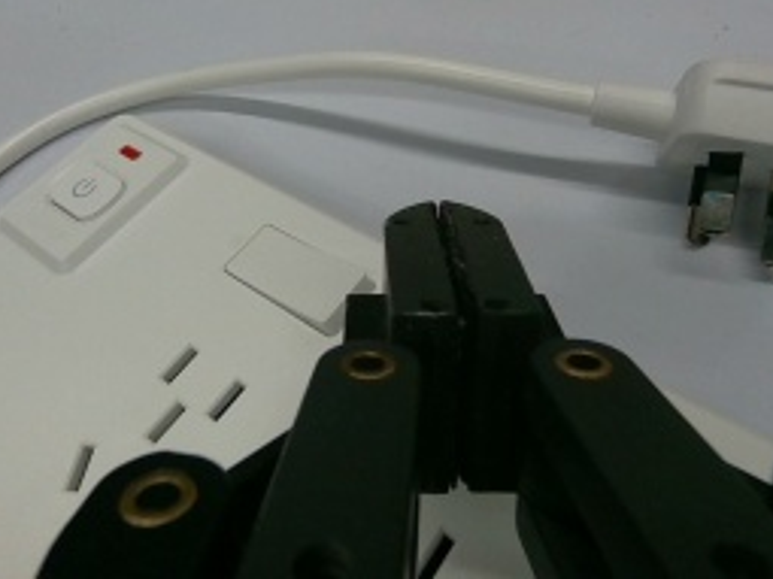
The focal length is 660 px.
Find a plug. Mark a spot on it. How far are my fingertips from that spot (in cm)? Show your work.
Where the fingertips would meet: at (432, 253), depth ≈ 11.2 cm
Plug: at (759, 125), depth ≈ 12.8 cm
Forward = object depth - fingertip depth = 12.8 - 11.2 = 1.6 cm
Right of the fingertips ≈ 6.5 cm
Down from the fingertips ≈ -2.4 cm
Straight-line distance = sqrt(forward^2 + right^2 + down^2) = sqrt(1.6^2 + 6.5^2 + (-2.4)^2) = 7.1 cm
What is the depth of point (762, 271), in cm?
14.3
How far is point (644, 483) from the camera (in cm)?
5.4
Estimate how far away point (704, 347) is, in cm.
13.4
